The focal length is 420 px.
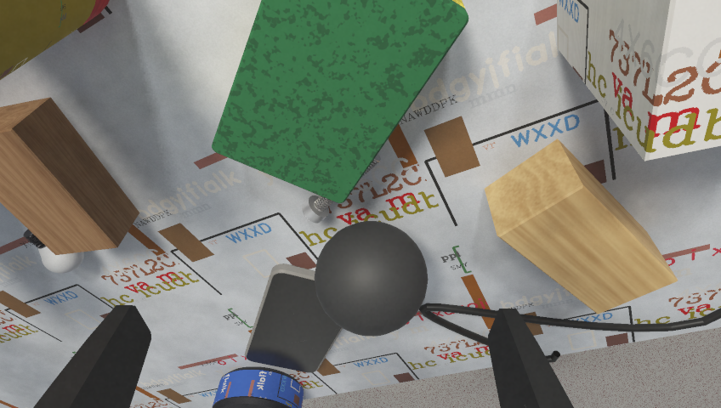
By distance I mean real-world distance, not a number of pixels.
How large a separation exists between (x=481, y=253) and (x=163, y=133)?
0.681 ft

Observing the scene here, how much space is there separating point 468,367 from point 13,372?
1.527ft

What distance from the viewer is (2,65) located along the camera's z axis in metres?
0.129

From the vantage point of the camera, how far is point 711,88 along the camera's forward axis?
106 millimetres

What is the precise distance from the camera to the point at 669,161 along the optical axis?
0.223m

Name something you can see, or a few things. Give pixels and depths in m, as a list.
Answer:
- ball [371,278]: 0.215 m
- sponge [331,85]: 0.163 m
- block [576,230]: 0.207 m
- bulb [53,260]: 0.271 m
- phone [292,323]: 0.333 m
- bolt [320,204]: 0.241 m

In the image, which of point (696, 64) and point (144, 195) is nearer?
point (696, 64)

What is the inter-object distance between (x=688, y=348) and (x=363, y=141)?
225.3 cm

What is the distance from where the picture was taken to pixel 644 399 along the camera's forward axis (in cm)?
215.0

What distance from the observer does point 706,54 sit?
100mm

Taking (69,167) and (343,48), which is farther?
(69,167)

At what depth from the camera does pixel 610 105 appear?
0.455 feet

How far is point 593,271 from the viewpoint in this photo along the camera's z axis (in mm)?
227

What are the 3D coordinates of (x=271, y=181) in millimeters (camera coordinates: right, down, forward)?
(-52, -13, 245)

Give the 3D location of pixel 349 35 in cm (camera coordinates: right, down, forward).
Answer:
(-0.4, -6.0, 14.9)

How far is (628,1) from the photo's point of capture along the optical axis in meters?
0.112

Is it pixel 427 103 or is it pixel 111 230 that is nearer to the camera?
pixel 427 103

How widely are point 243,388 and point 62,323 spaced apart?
16.7cm
